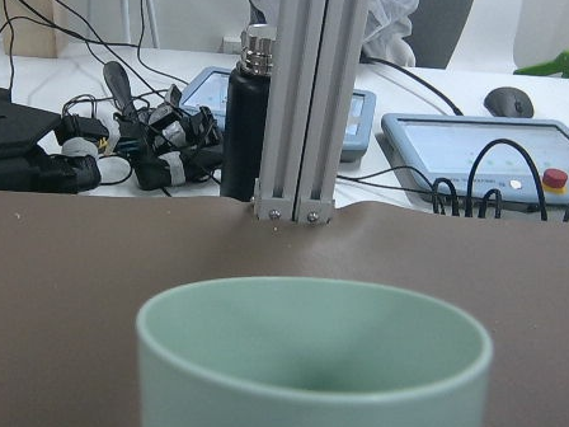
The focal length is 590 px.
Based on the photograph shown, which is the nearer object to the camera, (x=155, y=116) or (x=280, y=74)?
(x=280, y=74)

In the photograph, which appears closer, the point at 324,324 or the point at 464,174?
the point at 324,324

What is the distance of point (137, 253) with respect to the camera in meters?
0.457

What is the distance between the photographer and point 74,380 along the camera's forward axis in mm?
355

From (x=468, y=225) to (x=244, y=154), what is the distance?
227mm

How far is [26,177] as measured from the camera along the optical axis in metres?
0.530

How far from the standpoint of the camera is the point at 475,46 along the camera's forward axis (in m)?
2.106

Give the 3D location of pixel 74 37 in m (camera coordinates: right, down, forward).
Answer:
(-0.407, -0.340, 1.108)

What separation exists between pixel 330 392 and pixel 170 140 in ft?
1.983

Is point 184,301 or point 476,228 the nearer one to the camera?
point 184,301

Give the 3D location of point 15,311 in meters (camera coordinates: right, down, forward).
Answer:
(-0.181, 0.066, 0.393)

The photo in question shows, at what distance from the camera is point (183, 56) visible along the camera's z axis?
1.106m

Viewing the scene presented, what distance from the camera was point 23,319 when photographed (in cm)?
38.9

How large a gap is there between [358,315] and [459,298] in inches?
11.81

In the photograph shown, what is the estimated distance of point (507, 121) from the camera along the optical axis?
938 mm

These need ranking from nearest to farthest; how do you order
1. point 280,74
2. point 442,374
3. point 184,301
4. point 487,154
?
point 184,301 → point 442,374 → point 280,74 → point 487,154

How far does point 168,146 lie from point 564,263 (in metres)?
0.465

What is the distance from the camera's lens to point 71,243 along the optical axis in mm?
458

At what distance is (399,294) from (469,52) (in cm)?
210.6

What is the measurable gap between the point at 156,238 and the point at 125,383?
0.144 metres

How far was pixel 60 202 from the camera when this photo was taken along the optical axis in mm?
500

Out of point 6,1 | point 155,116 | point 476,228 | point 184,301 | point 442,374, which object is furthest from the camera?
point 6,1

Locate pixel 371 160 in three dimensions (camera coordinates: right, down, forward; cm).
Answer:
(12.3, -7.5, 84.4)
